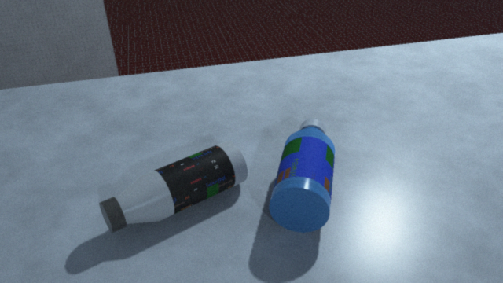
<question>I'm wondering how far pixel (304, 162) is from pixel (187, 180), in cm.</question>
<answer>11.0</answer>
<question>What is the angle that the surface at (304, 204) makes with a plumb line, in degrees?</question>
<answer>0</answer>
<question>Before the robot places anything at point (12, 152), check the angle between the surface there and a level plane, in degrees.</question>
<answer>0</answer>
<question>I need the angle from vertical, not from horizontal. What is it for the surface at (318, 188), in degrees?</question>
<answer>55</answer>
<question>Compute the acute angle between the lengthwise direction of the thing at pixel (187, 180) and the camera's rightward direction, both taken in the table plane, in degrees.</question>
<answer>36</answer>
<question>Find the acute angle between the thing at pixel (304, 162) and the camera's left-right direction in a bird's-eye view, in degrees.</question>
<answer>78</answer>
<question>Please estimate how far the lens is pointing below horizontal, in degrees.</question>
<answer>35</answer>
